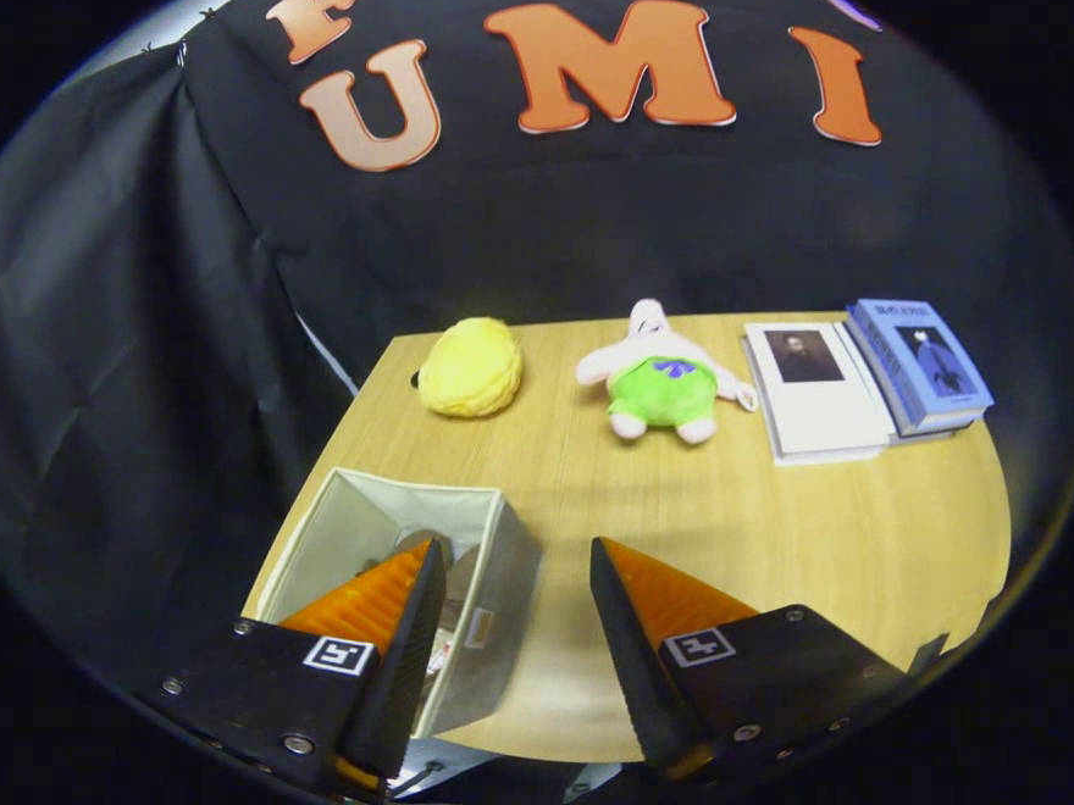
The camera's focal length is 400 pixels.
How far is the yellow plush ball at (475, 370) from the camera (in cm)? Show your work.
Physical size ~ 14.9 cm
Edge pixels: (431, 349), (518, 392)
Apparent size = sqrt((518 - 431)**2 + (392 - 349)**2) = 97 px
Depth = focal length * physical size / apparent size = 400 * 14.9 / 97 = 61.4 cm
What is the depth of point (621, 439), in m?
0.520
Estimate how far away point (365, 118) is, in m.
0.571
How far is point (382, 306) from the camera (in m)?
0.945
